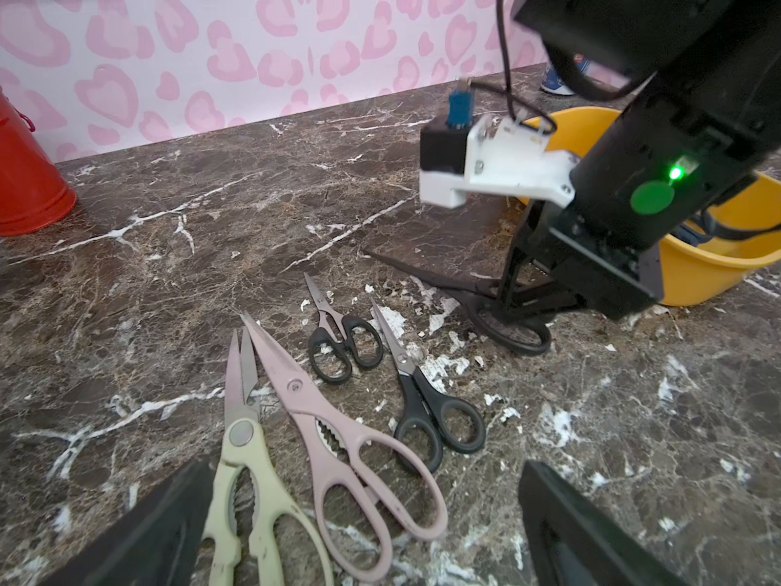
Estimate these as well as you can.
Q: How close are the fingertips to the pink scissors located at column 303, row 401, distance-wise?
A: 14.7 cm
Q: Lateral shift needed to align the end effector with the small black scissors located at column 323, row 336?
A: left: 3.3 cm
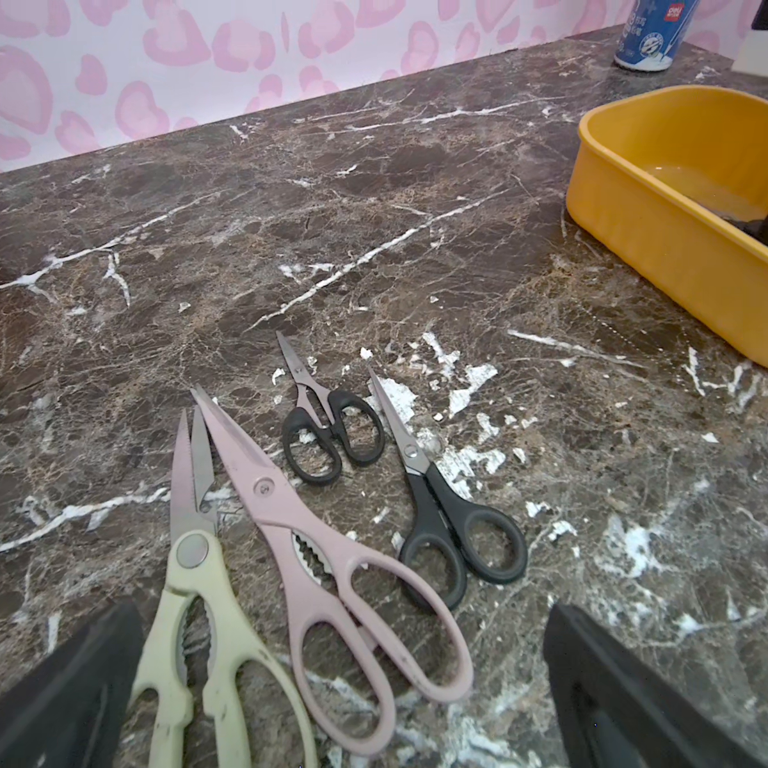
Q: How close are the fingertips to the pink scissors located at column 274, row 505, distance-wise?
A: 13.6 cm
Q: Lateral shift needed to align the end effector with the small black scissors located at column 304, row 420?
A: left: 2.1 cm
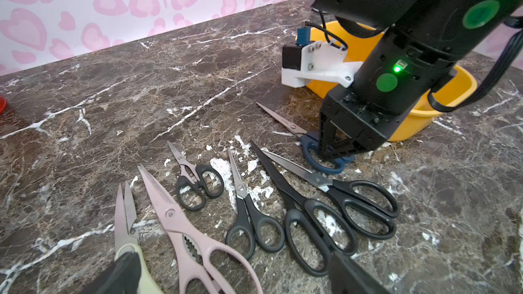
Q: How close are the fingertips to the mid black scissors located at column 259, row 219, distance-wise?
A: 13.9 cm
